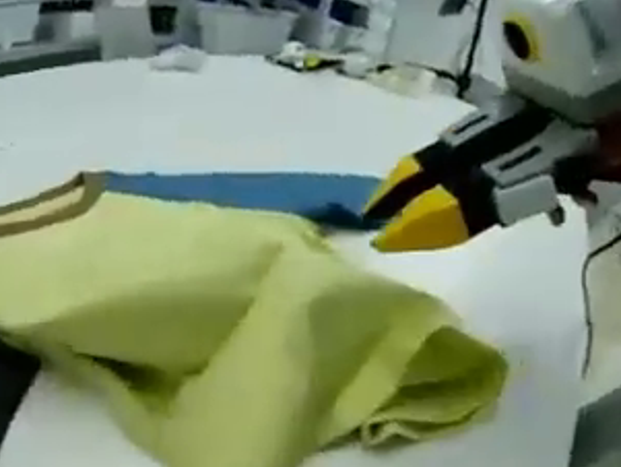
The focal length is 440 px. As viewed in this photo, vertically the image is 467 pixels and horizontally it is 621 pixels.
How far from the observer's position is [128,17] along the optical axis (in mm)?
2042

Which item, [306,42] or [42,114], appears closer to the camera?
[42,114]

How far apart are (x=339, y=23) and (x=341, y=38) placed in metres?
0.16

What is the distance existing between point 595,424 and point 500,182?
194 mm

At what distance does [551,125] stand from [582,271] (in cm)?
36.4

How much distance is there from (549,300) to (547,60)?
0.28 metres

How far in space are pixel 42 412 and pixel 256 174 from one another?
1.123 ft

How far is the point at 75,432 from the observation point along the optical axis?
16.3 cm

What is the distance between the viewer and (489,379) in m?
0.24

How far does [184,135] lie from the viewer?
0.55m

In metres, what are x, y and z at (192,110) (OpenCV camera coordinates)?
(-0.180, -0.202, 0.670)

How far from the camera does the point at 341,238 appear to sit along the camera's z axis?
0.39 meters

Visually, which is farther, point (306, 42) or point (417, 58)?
point (417, 58)

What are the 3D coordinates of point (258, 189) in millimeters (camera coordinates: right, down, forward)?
(-50, -45, 436)

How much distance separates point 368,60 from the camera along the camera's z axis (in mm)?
1520

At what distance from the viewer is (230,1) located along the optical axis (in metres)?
3.31

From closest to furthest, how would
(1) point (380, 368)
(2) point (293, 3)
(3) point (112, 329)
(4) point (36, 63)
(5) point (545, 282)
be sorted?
(3) point (112, 329), (1) point (380, 368), (5) point (545, 282), (4) point (36, 63), (2) point (293, 3)

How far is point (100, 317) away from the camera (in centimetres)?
18.0

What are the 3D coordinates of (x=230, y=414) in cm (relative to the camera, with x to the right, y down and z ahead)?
(-3.2, 7.3, 16.5)

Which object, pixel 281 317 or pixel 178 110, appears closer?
pixel 281 317

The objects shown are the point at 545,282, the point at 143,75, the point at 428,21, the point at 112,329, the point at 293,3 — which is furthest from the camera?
the point at 428,21

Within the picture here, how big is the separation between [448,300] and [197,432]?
0.24 metres

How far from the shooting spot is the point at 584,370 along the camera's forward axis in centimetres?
31.1
